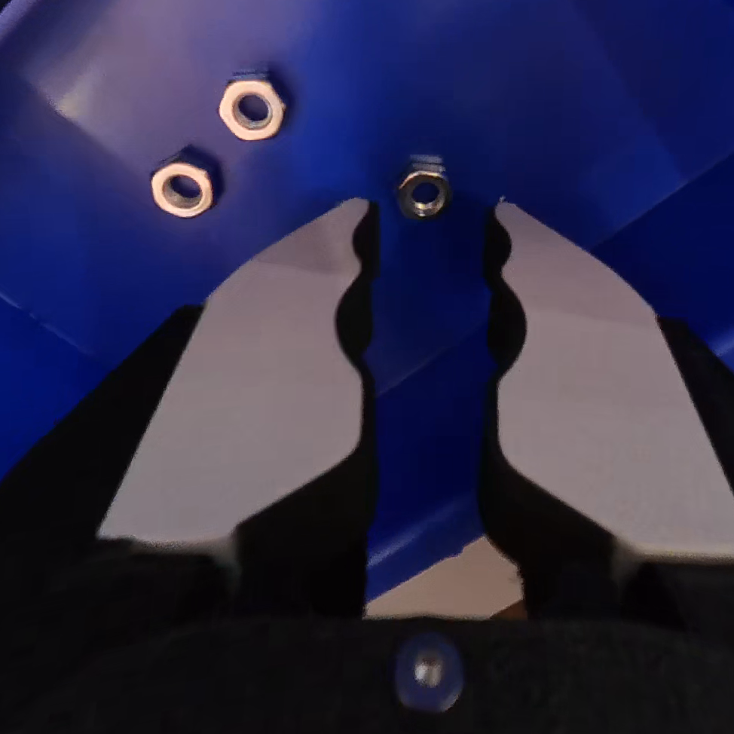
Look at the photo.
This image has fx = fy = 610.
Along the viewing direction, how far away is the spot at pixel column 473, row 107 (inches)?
Approximately 5.2 in.
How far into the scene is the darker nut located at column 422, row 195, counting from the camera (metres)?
Approximately 0.147 m.
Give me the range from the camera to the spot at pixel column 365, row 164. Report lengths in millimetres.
Approximately 143 mm.
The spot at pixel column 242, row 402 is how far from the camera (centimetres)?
Approximately 8.2 cm.
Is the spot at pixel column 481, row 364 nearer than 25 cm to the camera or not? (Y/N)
Y.
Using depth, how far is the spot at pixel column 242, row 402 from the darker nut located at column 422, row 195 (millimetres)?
Approximately 85 mm.
